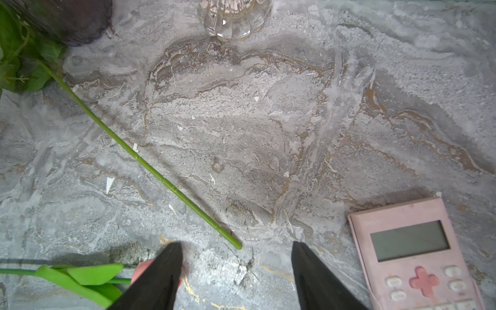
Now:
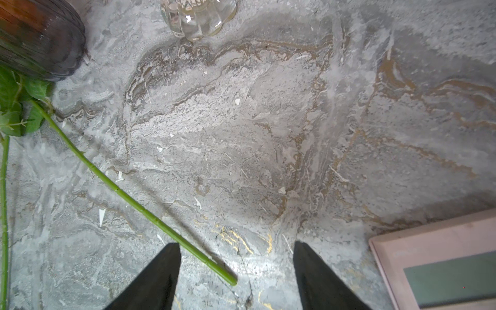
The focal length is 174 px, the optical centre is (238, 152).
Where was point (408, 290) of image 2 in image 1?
[371, 249]
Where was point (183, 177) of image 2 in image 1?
[200, 155]
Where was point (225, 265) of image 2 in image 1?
[232, 233]
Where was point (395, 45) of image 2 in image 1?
[375, 80]
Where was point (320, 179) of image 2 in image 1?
[316, 168]
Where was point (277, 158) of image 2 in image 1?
[285, 149]
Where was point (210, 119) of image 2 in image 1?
[231, 109]
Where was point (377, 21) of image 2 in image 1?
[366, 60]
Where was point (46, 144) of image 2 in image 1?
[49, 106]
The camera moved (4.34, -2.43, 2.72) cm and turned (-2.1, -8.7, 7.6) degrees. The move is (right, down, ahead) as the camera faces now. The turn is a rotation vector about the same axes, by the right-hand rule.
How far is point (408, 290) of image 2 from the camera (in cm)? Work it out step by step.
Same point in image 1: (371, 249)
Lens distortion: small, but non-square pixels can throw off triangulation
Depth by eye ≈ 10.9 cm
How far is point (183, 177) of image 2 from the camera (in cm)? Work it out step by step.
Same point in image 1: (200, 155)
Lens distortion: small
Corrected for the turn = (200, 155) rotated by (2.1, 8.7, -7.6) degrees = (227, 152)
Parallax in x = 227 - 183 = 44 px
Pixels from centre = 227 - 238 = -11 px
Depth = (focal length * move right - pixels from centre * move ahead) / parallax = (174 * 4.34 - (-11) * 2.72) / 44 = (755.16 - (-29.92)) / 44 = 785.08 / 44 = 17.8 cm
